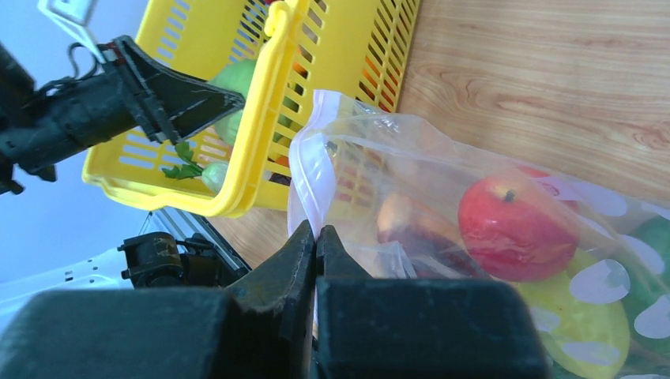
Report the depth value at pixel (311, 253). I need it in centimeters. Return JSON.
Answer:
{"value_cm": 10.9}
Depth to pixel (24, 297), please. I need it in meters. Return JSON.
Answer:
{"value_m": 0.405}
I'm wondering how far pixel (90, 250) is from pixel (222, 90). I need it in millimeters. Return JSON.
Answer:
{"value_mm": 620}
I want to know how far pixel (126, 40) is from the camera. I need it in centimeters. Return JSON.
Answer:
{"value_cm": 28.0}
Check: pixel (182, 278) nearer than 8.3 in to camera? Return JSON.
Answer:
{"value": false}
